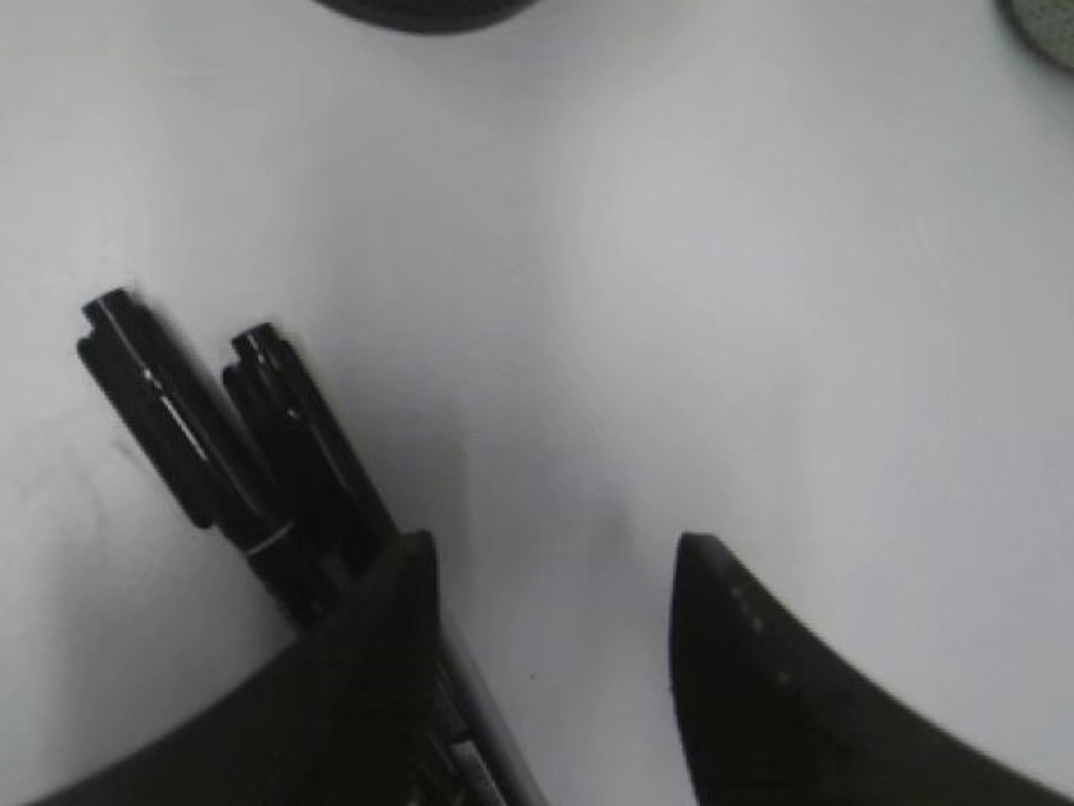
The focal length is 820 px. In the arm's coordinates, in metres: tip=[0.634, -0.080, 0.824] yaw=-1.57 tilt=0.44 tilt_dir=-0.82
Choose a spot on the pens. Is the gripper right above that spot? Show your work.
Pens: pixel (287, 444)
Where the gripper would land: (472, 531)
Error right in the picture ~ -0.035 m
Error up in the picture ~ 0.019 m
Picture right, in the arm's axes = (cos(yaw), sin(yaw)) = (cos(-1.57), sin(-1.57)) = (0.001, -1.000)
Picture up, in the arm's axes = (-sin(yaw), cos(yaw)) = (1.000, 0.001)
Move = error right * picture right + error up * picture up = -0.035 * (0.001, -1.000) + 0.019 * (1.000, 0.001) = (0.019, 0.035) m
New position = tip + move = (0.634, -0.080) + (0.019, 0.035) = (0.653, -0.045) m
Distance to move = sqrt(0.019**2 + 0.035**2) = 0.040 m
Lined up (within 0.02 m)? 0.040 >= 0.02, so no
